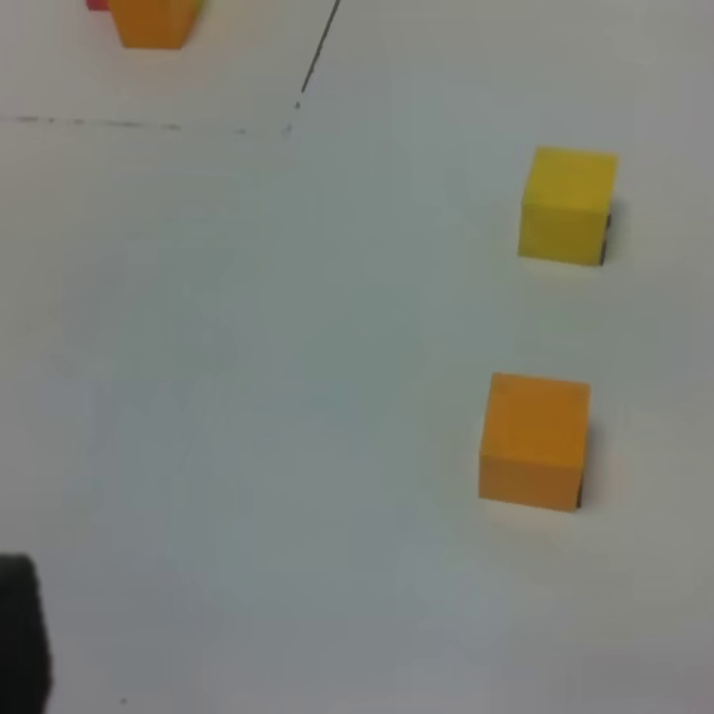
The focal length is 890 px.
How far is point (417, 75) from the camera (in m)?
0.550
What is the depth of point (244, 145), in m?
0.522
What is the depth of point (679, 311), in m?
0.424
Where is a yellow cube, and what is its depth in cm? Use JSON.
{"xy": [570, 203], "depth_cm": 41.9}
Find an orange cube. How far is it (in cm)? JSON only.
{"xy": [537, 441], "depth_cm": 34.4}
